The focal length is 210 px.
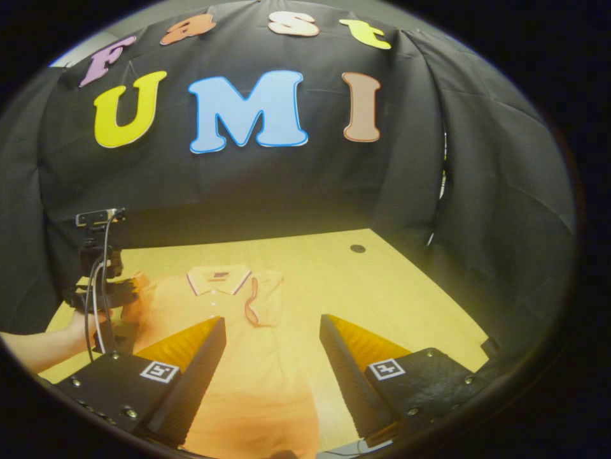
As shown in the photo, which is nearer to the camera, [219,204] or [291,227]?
[219,204]

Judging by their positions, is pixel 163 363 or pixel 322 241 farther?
pixel 322 241

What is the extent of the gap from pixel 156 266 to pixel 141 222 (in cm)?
19.2

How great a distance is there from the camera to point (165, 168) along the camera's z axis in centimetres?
48.3

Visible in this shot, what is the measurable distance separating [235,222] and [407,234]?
68.7 cm

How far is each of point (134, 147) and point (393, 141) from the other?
88.4 centimetres

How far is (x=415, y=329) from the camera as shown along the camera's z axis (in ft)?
1.18

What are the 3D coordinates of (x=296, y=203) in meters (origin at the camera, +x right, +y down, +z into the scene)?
(-0.029, -0.098, 0.678)

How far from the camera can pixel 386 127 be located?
1.998 ft

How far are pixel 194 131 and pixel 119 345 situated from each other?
2.162 ft

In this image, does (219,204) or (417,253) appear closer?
(219,204)

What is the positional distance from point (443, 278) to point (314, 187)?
0.66 metres

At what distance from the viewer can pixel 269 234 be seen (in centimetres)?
71.3

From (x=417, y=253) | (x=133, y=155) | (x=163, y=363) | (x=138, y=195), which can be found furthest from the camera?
(x=417, y=253)

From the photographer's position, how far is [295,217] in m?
0.70

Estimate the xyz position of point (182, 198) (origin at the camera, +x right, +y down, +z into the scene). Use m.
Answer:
(-0.376, -0.114, 0.545)

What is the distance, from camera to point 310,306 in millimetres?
431

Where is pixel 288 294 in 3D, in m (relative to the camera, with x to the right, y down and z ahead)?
(-0.036, 0.176, 0.463)

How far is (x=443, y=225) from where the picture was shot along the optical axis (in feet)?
2.26

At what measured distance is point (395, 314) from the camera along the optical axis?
409 mm

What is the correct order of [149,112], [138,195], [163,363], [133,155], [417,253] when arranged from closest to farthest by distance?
[163,363]
[149,112]
[133,155]
[138,195]
[417,253]

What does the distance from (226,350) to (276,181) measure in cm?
53.4

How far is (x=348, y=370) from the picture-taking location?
3.10 inches
